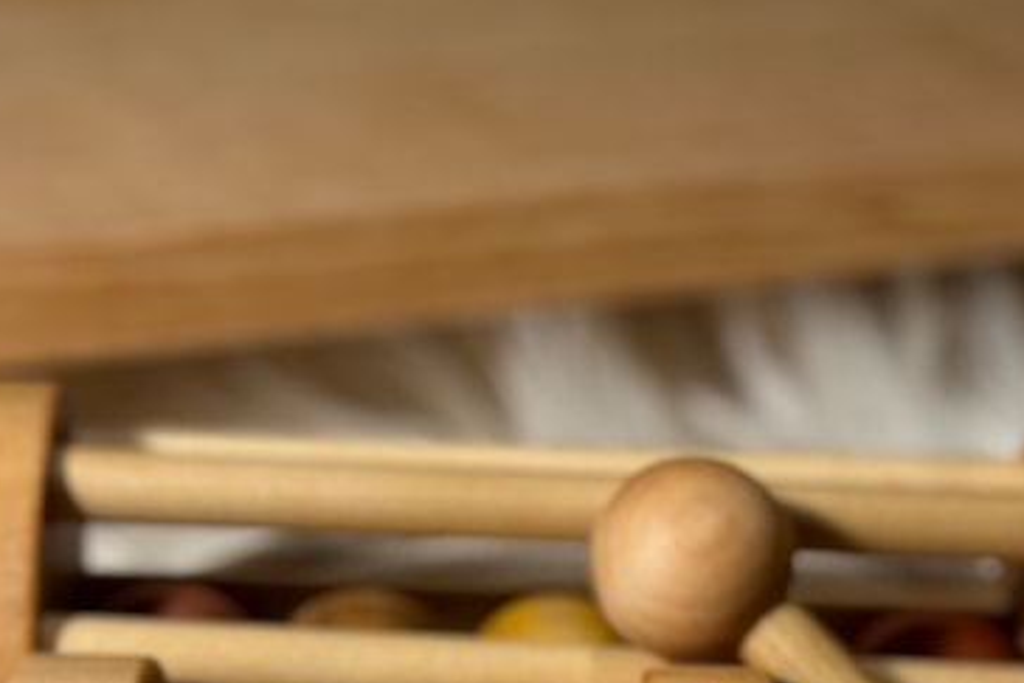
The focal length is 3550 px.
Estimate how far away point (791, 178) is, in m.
0.536
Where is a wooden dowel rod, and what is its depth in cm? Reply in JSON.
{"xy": [488, 673], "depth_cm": 43.7}
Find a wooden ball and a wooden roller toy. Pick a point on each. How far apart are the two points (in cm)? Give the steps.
Wooden ball: at (690, 557), depth ≈ 42.5 cm
Wooden roller toy: at (901, 507), depth ≈ 44.5 cm
Difference in the image plane ≈ 2.8 cm
Depth difference = 44.5 - 42.5 = 2.0 cm
Distance = √(difference in the image plane² + depth difference²) = √(2.8² + 2.0²) = 3.4 cm
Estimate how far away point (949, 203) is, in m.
0.542
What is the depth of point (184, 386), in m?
0.573
